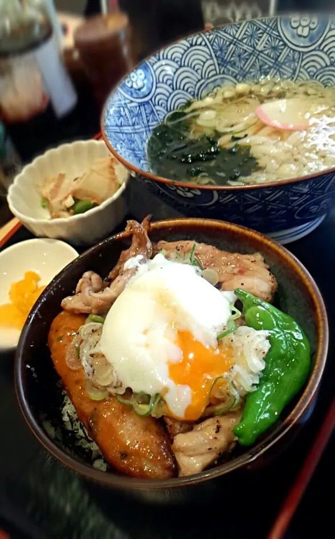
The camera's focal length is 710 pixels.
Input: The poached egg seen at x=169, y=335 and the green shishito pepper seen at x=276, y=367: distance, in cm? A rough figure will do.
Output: 5 centimetres.
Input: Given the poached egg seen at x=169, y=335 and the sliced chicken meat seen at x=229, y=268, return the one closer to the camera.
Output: The poached egg.
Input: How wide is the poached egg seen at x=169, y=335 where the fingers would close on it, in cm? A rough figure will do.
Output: 6 centimetres.
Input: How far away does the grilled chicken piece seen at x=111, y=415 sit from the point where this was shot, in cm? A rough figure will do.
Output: 32 centimetres.
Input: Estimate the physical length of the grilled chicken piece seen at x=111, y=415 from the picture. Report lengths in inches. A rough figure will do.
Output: 3 inches.
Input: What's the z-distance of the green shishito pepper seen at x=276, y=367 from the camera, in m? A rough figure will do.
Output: 0.31 metres.
